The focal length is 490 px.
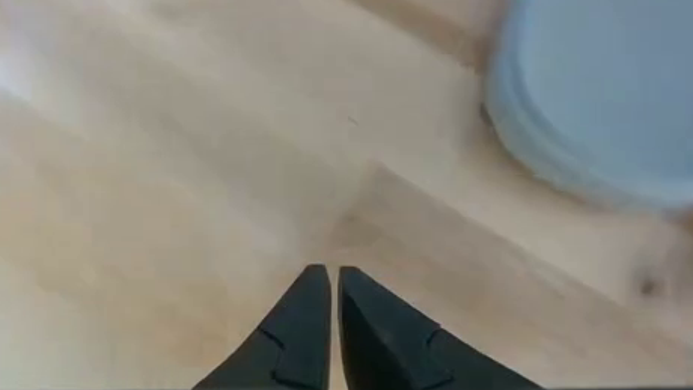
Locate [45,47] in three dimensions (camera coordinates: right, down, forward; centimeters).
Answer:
(-10.5, -5.2, 16.2)

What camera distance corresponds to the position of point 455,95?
173 mm

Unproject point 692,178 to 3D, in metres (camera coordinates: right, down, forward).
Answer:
(0.098, -0.005, 0.149)

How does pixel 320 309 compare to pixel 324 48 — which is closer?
pixel 320 309

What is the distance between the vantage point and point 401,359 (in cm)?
6.6

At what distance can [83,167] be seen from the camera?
0.160m

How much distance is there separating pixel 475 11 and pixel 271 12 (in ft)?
0.231

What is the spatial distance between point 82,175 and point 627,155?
172mm

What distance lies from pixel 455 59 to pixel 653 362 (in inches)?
4.70

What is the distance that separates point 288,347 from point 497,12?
0.490ft

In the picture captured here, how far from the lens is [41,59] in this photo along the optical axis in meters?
0.162

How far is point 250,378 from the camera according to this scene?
60mm

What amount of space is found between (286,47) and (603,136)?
0.337 ft

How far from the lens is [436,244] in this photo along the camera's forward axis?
168 millimetres

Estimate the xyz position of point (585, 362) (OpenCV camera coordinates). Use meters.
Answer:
(0.078, 0.055, 0.168)

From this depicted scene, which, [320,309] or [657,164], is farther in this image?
[657,164]

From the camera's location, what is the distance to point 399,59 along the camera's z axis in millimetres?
173

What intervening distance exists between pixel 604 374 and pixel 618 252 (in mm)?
40

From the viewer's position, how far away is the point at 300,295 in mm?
88

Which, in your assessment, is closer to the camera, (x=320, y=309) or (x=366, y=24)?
(x=320, y=309)

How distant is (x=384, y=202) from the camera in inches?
6.61
